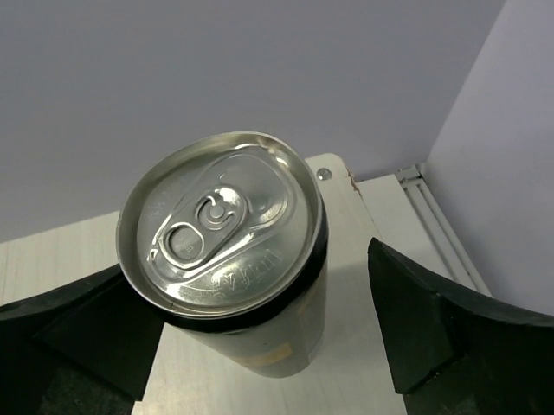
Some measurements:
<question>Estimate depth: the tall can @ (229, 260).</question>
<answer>about 8.5 cm</answer>
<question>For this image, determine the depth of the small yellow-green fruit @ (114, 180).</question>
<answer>I don't see the small yellow-green fruit anywhere in the frame.</answer>
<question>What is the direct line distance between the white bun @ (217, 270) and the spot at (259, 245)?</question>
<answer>I can't see the white bun here.</answer>
